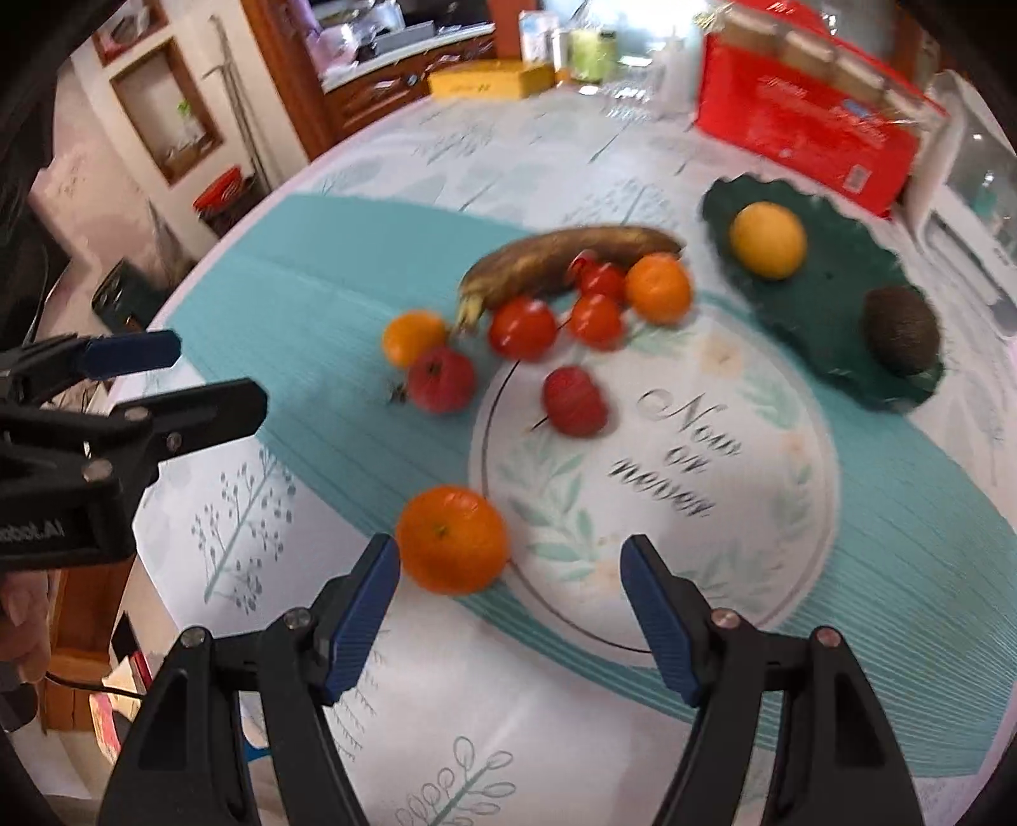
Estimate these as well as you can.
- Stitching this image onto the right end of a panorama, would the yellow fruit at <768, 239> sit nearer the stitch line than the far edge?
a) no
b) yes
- a
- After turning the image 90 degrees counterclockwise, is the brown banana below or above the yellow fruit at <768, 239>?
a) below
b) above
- a
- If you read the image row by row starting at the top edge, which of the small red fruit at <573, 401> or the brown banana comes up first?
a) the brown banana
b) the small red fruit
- a
